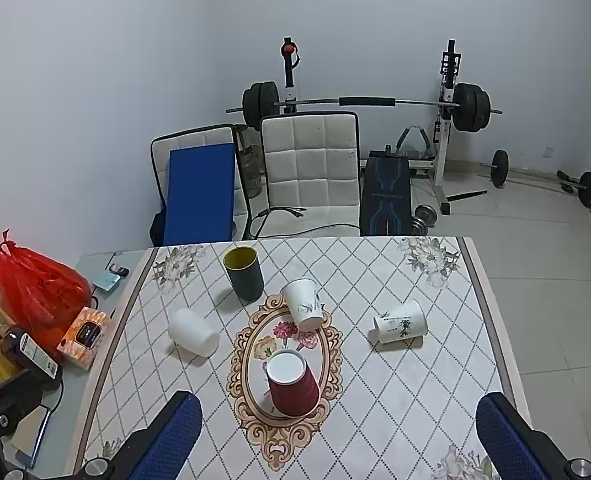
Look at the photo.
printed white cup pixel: [304, 303]
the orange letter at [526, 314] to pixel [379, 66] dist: not in view
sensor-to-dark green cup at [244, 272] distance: 28 in
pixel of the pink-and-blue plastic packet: no pink-and-blue plastic packet in this image
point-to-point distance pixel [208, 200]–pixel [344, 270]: 32 in
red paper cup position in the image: [292, 382]
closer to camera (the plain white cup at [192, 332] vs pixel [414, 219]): the plain white cup at [192, 332]
